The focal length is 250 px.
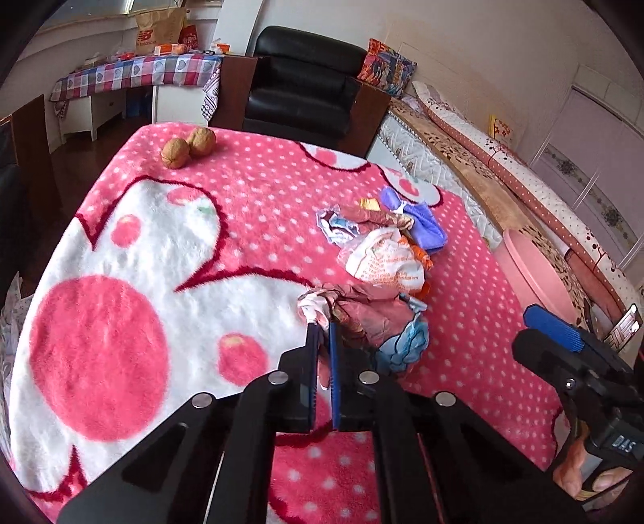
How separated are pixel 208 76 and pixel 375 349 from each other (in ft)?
4.582

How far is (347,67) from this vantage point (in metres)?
1.266

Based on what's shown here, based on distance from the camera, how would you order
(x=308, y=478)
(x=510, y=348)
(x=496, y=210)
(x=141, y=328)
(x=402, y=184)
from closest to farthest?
(x=308, y=478) < (x=141, y=328) < (x=510, y=348) < (x=402, y=184) < (x=496, y=210)

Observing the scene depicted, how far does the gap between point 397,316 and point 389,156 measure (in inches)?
46.93

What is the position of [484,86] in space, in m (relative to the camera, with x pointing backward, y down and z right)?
(-1.387, -1.569, 1.418)

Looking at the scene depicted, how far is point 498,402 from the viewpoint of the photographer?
0.154 m

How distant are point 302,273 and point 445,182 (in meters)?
0.780

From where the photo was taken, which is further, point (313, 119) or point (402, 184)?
point (313, 119)

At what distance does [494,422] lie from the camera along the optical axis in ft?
0.457

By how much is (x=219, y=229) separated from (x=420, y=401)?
17.8 centimetres

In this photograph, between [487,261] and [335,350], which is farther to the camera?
[487,261]

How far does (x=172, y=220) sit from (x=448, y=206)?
37.7cm

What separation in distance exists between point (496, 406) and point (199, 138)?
396 millimetres

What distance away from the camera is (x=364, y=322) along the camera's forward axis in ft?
0.436

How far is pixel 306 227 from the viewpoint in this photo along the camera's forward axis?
218mm

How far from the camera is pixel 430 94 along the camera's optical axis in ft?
3.942

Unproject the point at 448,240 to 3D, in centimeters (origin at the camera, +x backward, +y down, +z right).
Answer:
(-29.8, -3.3, 16.7)

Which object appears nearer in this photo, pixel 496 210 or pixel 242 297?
pixel 242 297

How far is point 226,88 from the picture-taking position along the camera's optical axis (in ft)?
3.104

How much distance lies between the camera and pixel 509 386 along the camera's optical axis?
0.169m

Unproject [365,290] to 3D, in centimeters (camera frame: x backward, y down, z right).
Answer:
(-14.6, 1.5, 2.5)

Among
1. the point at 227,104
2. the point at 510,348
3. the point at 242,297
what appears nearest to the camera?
the point at 242,297

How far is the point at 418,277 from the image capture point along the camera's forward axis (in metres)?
0.167
